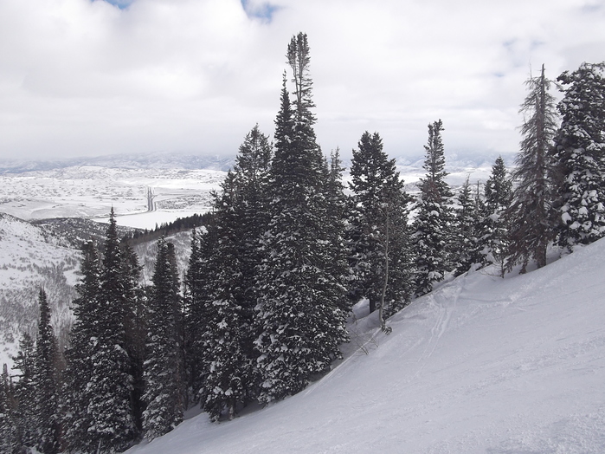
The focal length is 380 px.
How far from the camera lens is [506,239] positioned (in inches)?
1055

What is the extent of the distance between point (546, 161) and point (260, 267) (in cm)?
1951

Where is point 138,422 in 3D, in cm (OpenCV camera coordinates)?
(-1422, 1696, 3316)

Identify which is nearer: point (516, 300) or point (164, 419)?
point (516, 300)

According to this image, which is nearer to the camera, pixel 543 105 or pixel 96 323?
pixel 543 105

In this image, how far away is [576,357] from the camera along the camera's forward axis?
39.5 feet

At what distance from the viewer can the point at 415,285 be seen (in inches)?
1225

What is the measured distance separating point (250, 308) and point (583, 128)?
24.7 meters

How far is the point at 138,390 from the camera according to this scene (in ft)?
109

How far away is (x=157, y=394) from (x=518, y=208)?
29.3 metres

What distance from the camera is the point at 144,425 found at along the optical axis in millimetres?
28405

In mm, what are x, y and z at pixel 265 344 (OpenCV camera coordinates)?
(-2334, 7327, 23968)

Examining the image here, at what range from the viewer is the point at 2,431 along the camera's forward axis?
52.3 metres

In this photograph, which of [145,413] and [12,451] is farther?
[12,451]

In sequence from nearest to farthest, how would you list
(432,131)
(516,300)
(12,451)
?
(516,300), (432,131), (12,451)

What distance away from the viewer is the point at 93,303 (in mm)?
29230

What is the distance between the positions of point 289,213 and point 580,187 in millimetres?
18335

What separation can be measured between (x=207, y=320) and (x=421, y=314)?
14991mm

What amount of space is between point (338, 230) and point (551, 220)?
13857 millimetres

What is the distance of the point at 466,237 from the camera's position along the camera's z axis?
1641 inches

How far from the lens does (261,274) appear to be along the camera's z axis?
80.7 feet

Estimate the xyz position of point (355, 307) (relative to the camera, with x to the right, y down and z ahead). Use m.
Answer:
(6.00, 9.12, 43.88)

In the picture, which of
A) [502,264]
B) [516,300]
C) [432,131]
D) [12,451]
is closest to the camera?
[516,300]
